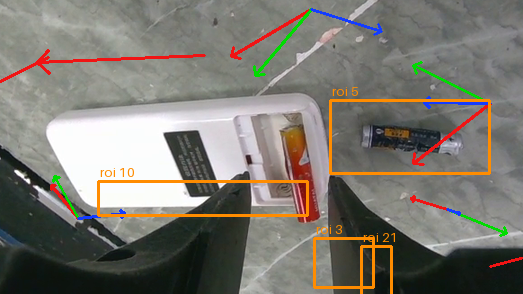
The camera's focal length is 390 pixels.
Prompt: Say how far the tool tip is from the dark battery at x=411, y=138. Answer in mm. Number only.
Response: 57

